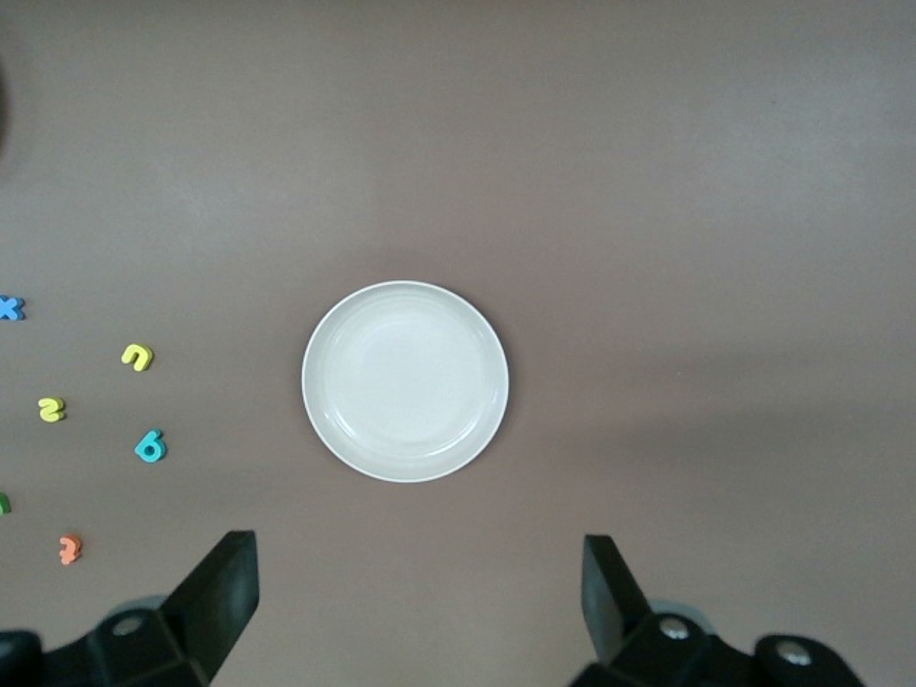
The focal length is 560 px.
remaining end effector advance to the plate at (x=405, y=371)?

15.3 inches along the approach axis.

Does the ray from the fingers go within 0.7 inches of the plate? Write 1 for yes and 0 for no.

0

